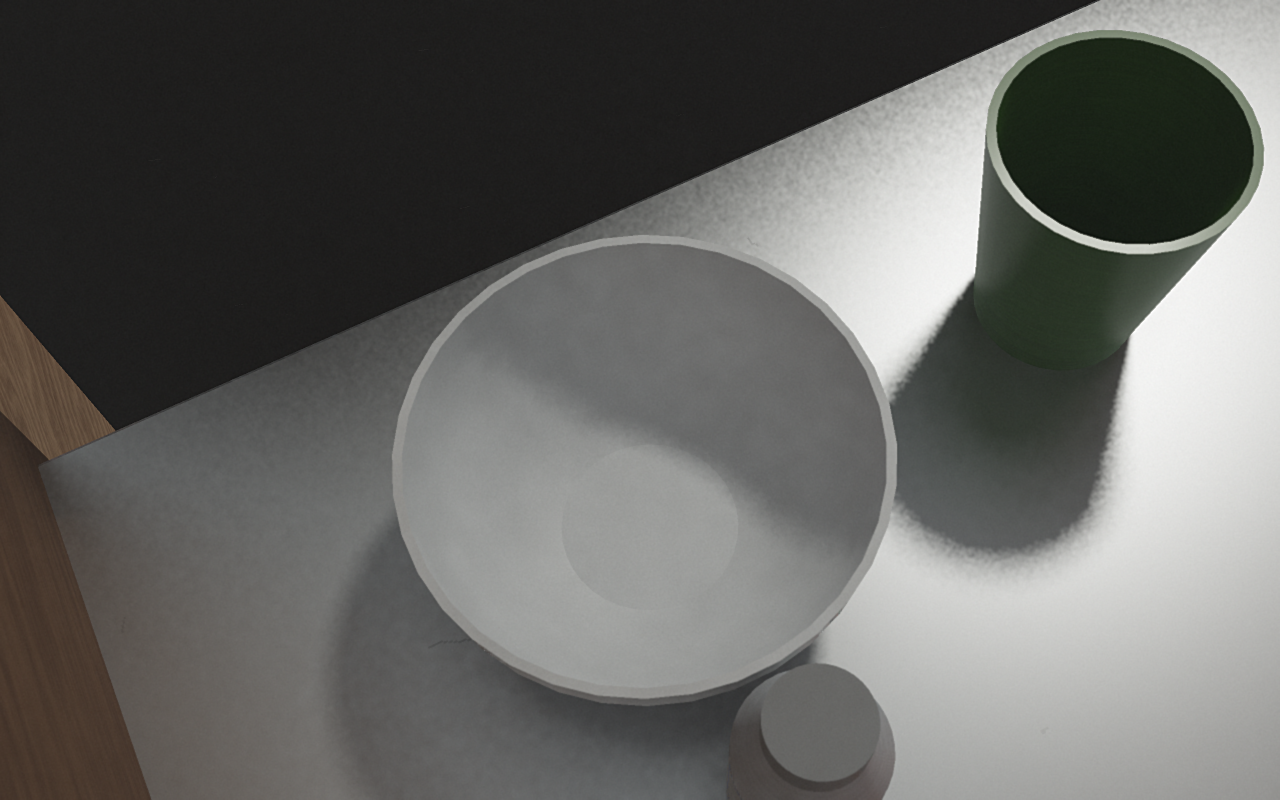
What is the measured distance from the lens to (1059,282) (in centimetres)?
45.6

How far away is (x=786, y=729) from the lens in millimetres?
369

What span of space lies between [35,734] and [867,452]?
251mm

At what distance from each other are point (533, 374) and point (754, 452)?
8.0 cm

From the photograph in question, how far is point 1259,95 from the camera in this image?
569 mm

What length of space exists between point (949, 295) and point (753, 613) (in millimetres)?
146

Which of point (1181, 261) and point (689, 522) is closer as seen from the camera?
point (1181, 261)

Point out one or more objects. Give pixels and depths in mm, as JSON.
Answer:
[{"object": "bowl", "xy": [644, 469], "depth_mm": 505}, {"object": "bottle", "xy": [810, 739], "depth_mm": 367}]

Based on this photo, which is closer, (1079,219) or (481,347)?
(481,347)

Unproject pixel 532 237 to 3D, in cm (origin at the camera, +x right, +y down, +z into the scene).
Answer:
(-6.3, -9.5, 85.8)

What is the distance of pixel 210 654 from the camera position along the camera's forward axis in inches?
19.14

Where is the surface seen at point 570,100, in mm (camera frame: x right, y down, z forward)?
(-36, -157, 767)

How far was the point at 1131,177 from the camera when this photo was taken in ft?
1.654

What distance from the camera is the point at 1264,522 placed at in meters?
0.493

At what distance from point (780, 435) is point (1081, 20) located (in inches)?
9.00

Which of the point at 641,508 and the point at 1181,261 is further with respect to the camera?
the point at 641,508

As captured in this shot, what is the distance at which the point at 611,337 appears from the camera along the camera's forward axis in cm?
50.2

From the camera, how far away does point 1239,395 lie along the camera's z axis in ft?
1.684
